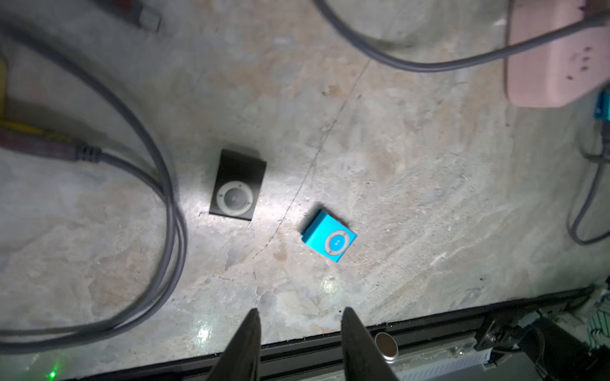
Tell me whether the jaws would still fall short of the pink power strip once pushed 190 millimetres along their axis.
A: No
B: Yes
-> A
Is the pink power strip right of the gripper or left of it?
A: left
B: right
-> B
The pink power strip: how far above or below the gripper axis, as the wrist camera sees it?
A: up: 92 millimetres
B: down: 92 millimetres
-> A
